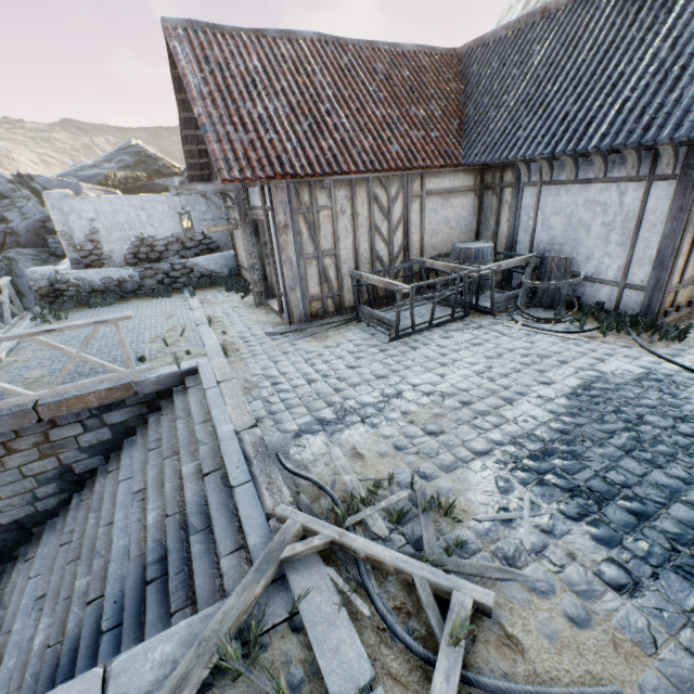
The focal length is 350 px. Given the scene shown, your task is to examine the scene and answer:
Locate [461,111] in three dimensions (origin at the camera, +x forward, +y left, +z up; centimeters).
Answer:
(878, -290, 597)

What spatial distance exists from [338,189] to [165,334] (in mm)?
4953

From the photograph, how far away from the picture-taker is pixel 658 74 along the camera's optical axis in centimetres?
523

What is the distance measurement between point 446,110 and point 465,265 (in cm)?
439

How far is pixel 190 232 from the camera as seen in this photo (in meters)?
7.74

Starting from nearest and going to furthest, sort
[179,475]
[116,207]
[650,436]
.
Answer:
[650,436]
[179,475]
[116,207]

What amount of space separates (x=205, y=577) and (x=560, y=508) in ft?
10.5

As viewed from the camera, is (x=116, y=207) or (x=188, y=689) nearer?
(x=188, y=689)

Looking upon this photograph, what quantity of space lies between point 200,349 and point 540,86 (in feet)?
28.6

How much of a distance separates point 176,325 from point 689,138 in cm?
965

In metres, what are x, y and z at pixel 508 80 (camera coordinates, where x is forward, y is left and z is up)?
(7.94, -3.68, 6.09)

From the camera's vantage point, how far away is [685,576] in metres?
2.49

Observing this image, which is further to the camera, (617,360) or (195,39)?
(195,39)

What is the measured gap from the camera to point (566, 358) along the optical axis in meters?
5.46

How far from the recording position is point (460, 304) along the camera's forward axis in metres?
7.36

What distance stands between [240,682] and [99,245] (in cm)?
1244

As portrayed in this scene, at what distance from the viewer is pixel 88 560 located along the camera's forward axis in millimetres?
4535

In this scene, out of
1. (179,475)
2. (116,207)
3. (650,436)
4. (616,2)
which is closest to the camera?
(650,436)

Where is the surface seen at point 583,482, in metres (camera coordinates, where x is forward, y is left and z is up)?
(3.30, -2.25, -1.28)

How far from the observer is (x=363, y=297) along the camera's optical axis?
8.07 m

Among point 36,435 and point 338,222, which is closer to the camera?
point 36,435

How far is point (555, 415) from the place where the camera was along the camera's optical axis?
4211 millimetres

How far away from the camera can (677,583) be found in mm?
2447
